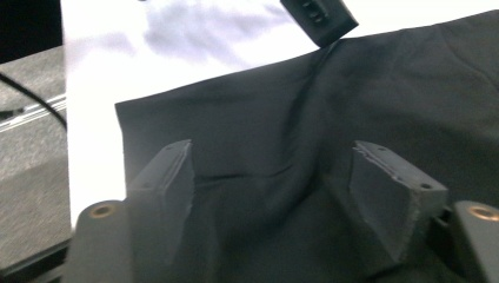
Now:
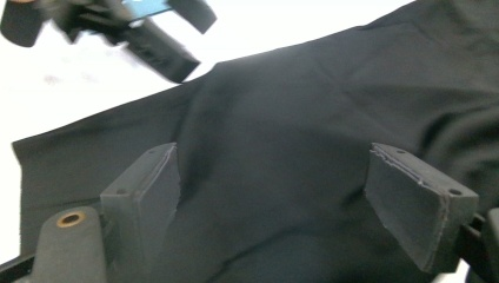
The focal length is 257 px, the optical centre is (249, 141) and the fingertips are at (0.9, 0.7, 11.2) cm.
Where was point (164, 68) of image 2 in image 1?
[314, 30]
